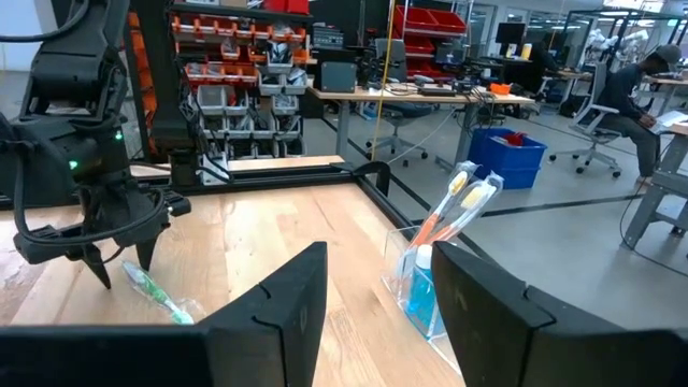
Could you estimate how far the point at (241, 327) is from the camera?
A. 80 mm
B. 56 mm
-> B
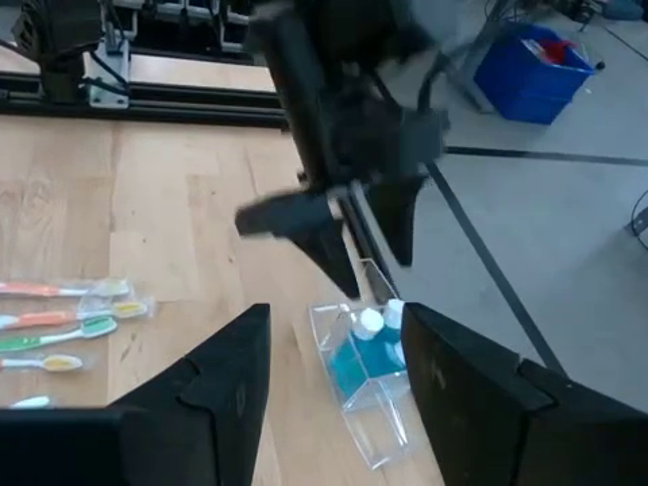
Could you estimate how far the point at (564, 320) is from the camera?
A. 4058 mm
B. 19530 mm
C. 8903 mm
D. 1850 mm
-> D
